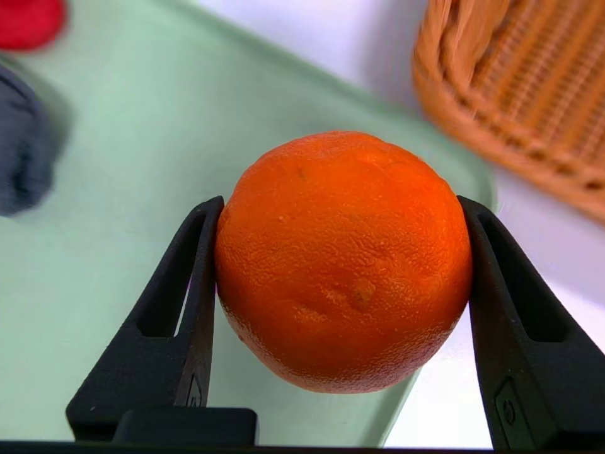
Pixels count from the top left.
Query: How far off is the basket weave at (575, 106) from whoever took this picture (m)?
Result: 0.229 m.
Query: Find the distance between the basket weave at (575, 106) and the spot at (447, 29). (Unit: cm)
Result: 12.7 cm.
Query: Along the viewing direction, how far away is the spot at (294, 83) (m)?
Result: 0.232 m.
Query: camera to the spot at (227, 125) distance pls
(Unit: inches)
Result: 9.0 in.
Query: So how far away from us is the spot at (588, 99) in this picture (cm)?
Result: 23.0 cm.
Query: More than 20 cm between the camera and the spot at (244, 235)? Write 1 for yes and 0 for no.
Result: 0
